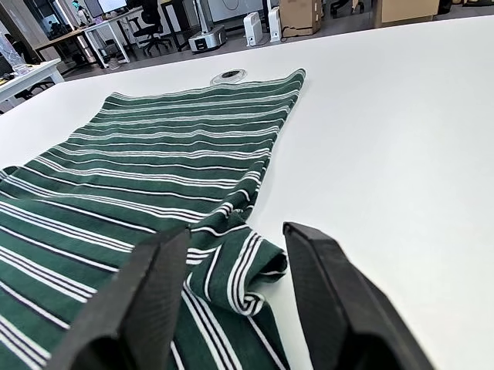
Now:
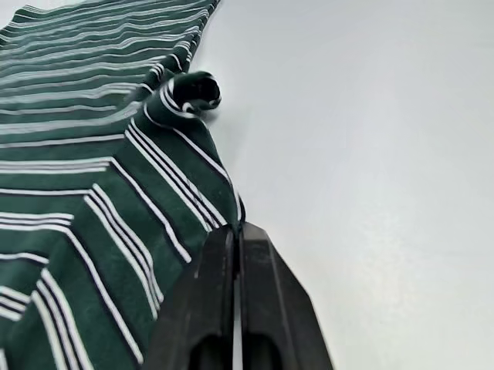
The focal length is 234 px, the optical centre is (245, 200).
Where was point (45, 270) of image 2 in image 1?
out of view
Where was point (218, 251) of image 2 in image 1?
on the gripper
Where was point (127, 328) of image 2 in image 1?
out of view
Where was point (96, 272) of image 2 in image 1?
out of view
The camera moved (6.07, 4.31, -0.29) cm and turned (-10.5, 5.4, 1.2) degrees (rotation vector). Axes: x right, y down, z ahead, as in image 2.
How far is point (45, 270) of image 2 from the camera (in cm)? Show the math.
In image 1: out of view, so can't triangulate
Depth ≈ 11.8 cm
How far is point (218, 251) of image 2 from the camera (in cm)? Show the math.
In image 1: it moves with the camera, so can't triangulate
Depth ≈ 7.3 cm
